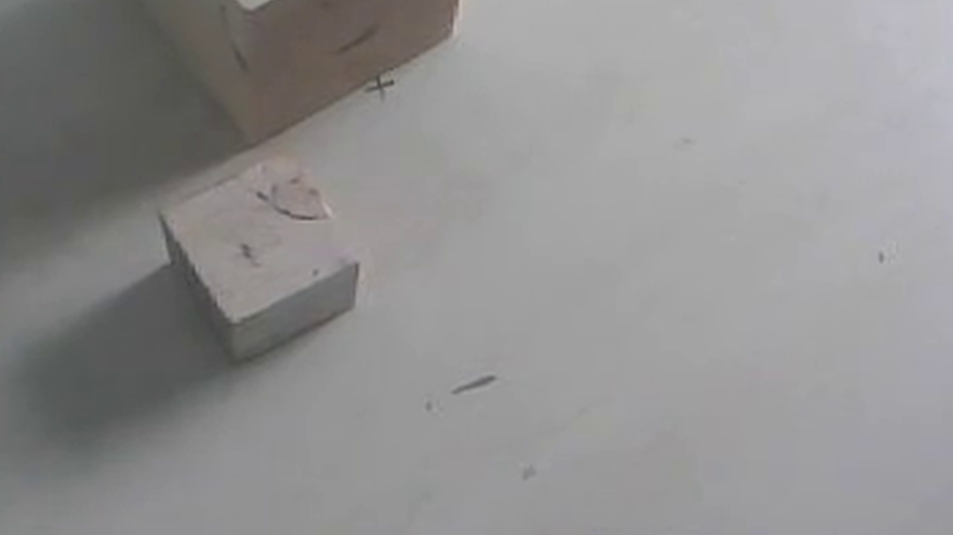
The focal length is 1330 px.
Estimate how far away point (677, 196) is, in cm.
45.2
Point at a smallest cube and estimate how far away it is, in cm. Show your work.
Pixel: (259, 243)
Edge pixels: (225, 183), (300, 333)
Size in the image = √((300 - 225)² + (333 - 183)²) = 168 px
Physical size ≈ 4.9 cm
Depth = focal length · physical size / size in the image = 1330 · 4.9 / 168 = 38.8 cm
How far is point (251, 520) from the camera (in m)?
0.381
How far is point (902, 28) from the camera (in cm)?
50.1
